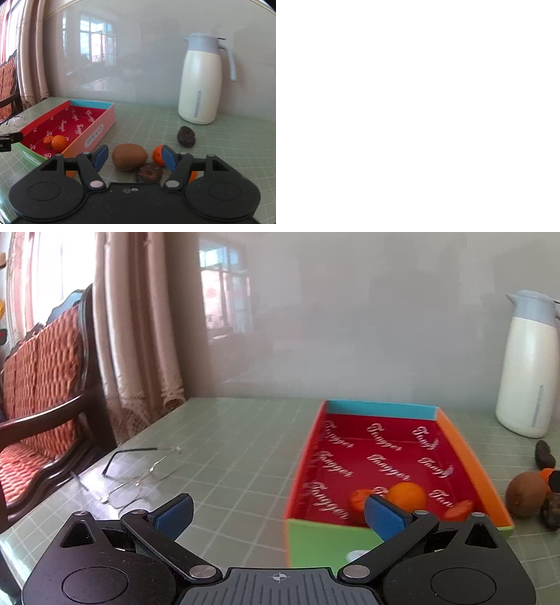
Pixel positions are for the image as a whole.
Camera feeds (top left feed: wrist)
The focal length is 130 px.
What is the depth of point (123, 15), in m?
0.40
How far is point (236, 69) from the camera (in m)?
0.35
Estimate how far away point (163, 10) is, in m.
0.34
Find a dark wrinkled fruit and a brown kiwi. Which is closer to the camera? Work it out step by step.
Dark wrinkled fruit: at (149, 173), depth ≈ 18.2 cm
Brown kiwi: at (130, 156), depth ≈ 20.3 cm
Depths: 18.2 < 20.3
Answer: dark wrinkled fruit
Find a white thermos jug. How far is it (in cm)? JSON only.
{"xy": [201, 81], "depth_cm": 30.5}
